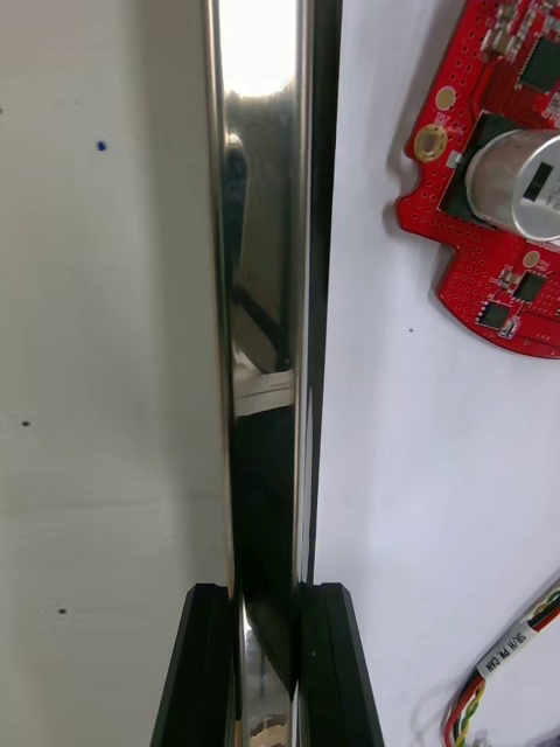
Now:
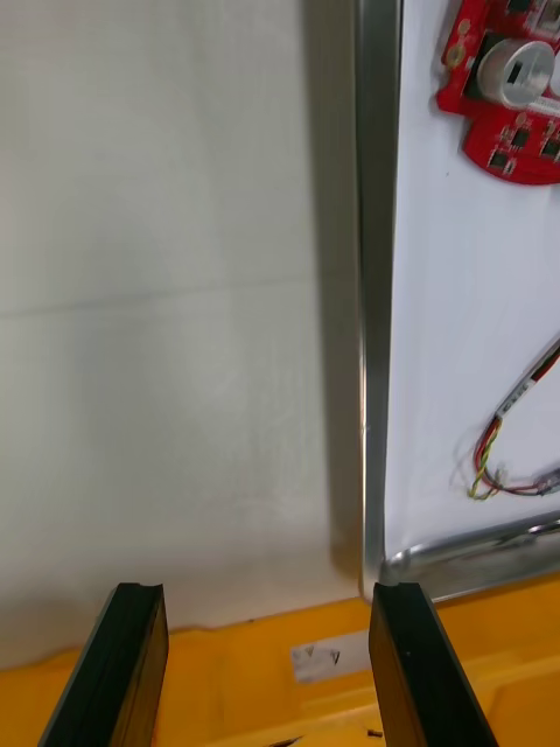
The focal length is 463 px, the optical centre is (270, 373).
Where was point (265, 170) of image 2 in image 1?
out of view
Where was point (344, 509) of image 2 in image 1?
out of view
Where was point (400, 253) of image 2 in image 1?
out of view
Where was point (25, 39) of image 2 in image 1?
out of view
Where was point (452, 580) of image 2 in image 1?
out of view
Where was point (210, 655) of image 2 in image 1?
out of view
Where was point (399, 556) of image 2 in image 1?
out of view
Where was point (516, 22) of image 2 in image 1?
moved
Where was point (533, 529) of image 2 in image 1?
out of view
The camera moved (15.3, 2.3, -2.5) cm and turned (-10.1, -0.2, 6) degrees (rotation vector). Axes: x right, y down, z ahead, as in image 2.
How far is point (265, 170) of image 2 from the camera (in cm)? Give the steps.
In image 1: out of view, so can't triangulate
Depth by eye ~ 15.3 cm
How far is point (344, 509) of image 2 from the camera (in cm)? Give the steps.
In image 1: out of view, so can't triangulate
Depth by eye ~ 25.1 cm
